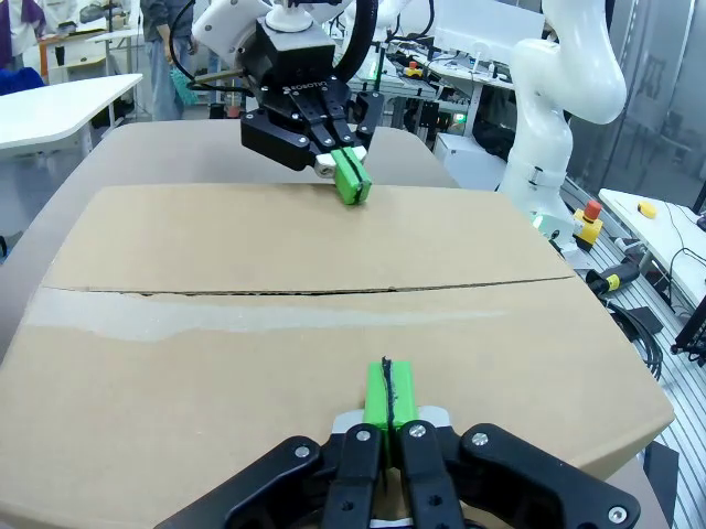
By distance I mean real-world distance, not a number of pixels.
Prompt: How long would a straight line from the spot at pixel x=681, y=421 to the spot at pixel x=656, y=320 be? Tell me briefly.
Response: Approximately 22.7 cm.

Prompt: Tell me which of the spot at pixel x=91, y=453 and the spot at pixel x=681, y=421 sits nearer to the lens. Answer in a sentence.
Response: The spot at pixel x=91, y=453 is in front.

Prompt: What depth does the camera see the spot at pixel x=590, y=193 at? Tell me briefly.
Response: Depth: 305.7 cm.

Prompt: depth from camera for the spot at pixel x=177, y=365
Tell me briefly.
Response: 15.1 cm.

Prompt: Check whether the spot at pixel x=656, y=320 lies at a greater depth than the spot at pixel x=64, y=479.
Response: Yes.

